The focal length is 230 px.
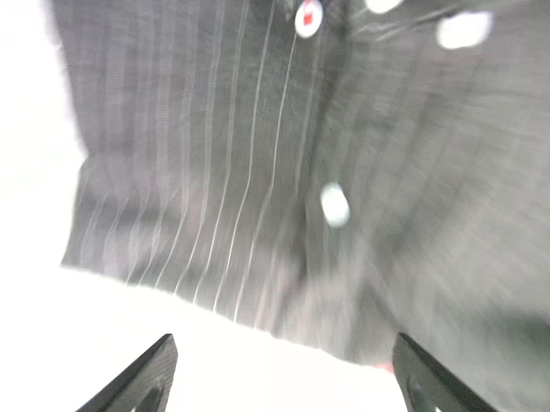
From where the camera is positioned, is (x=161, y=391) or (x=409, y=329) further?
(x=409, y=329)

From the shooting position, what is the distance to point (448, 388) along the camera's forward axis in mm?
62

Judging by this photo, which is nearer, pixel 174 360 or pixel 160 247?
pixel 174 360

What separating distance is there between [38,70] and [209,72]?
0.124 metres

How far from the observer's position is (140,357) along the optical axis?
0.078 m

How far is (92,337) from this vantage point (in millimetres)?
186

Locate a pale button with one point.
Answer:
[333,205]

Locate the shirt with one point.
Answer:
(316, 142)

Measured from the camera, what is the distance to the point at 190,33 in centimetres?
11.6

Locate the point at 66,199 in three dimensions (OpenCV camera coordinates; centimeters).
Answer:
(-14.6, -0.4, 16.9)

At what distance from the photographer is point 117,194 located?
0.158 m

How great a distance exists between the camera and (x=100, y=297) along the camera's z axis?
0.179m

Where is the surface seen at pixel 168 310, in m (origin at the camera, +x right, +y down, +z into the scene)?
(-0.078, 0.072, 0.172)

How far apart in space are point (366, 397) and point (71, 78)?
0.276m

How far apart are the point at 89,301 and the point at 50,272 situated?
0.119 feet

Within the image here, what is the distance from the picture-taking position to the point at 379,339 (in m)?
0.147

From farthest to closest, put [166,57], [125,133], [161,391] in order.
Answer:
[125,133] → [166,57] → [161,391]

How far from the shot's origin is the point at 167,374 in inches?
3.42

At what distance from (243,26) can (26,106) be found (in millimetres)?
161
